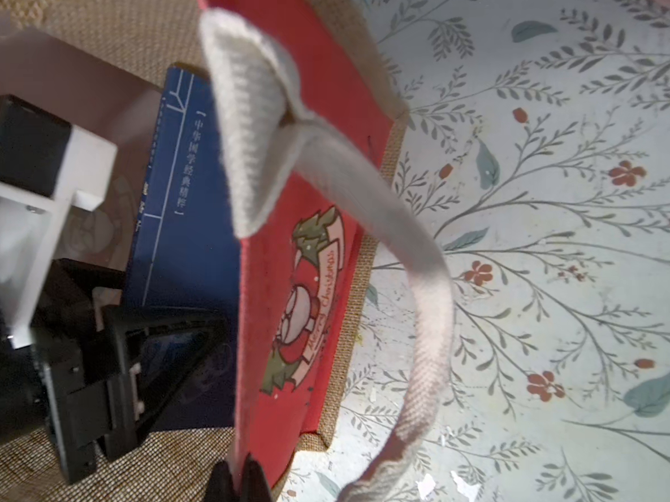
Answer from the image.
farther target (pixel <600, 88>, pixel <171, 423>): Pixel <600, 88>.
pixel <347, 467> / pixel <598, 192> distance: 246 mm.
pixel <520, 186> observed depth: 289 mm.
